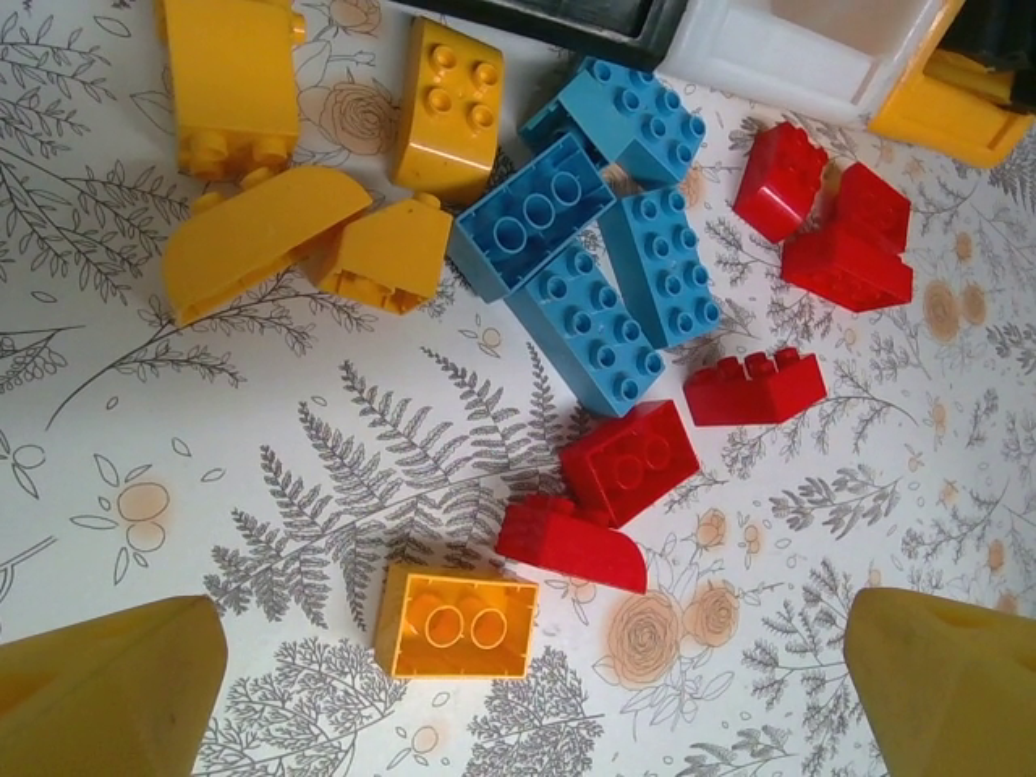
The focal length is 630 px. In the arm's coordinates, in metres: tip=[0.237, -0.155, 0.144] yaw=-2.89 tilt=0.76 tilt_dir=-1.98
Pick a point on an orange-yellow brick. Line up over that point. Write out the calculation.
Orange-yellow brick: at (235, 96)
Spot straight below the gripper: (334, 538)
Error right in the picture ~ -0.038 m
Error up in the picture ~ 0.126 m
Picture right, in the arm's axes = (cos(yaw), sin(yaw)) = (cos(-2.89), sin(-2.89)) = (-0.969, -0.249)
Picture up, in the arm's axes = (-sin(yaw), cos(yaw)) = (0.249, -0.969)
Move = error right * picture right + error up * picture up = -0.038 * (-0.969, -0.249) + 0.126 * (0.249, -0.969) = (0.068, -0.113) m
Goal = tip + move = (0.237, -0.155) + (0.068, -0.113) = (0.305, -0.268) m
Length of the move = sqrt(0.068**2 + (-0.113)**2) = 0.132 m
Lined up before moving (within 0.02 m)? 0.132 >= 0.02, so no
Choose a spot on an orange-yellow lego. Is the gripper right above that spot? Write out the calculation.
Orange-yellow lego: at (455, 73)
Spot straight below the gripper: (334, 538)
Error right in the picture ~ 0.033 m
Error up in the picture ~ 0.159 m
Picture right, in the arm's axes = (cos(yaw), sin(yaw)) = (cos(-2.89), sin(-2.89)) = (-0.969, -0.249)
Picture up, in the arm's axes = (-sin(yaw), cos(yaw)) = (0.249, -0.969)
Move = error right * picture right + error up * picture up = 0.033 * (-0.969, -0.249) + 0.159 * (0.249, -0.969) = (0.008, -0.162) m
Goal = tip + move = (0.237, -0.155) + (0.008, -0.162) = (0.245, -0.317) m
Length of the move = sqrt(0.008**2 + (-0.162)**2) = 0.162 m
Lined up (within 0.02 m)? 0.162 >= 0.02, so no
